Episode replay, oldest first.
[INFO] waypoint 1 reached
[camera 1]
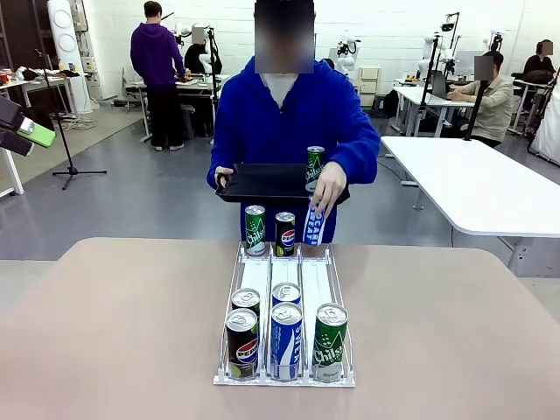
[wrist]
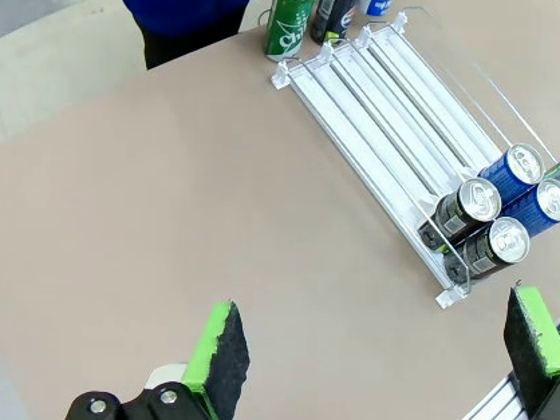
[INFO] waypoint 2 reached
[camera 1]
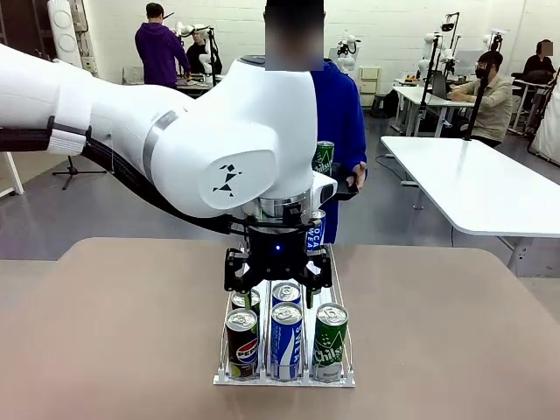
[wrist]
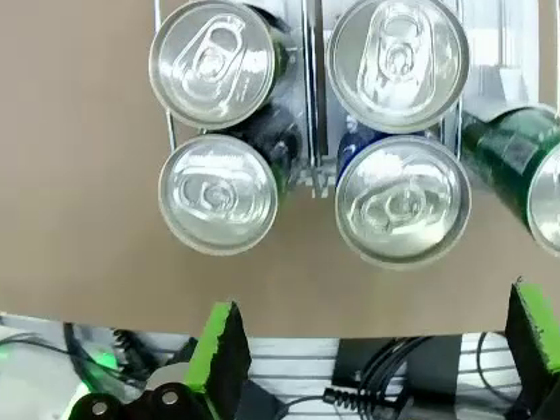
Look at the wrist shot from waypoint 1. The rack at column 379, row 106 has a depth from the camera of 65.6 cm.
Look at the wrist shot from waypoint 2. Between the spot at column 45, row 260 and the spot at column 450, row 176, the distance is 34.1 cm.
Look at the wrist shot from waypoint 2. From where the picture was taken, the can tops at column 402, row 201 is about 17.4 cm away.
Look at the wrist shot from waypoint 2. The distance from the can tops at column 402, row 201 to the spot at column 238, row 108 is 7.3 cm.
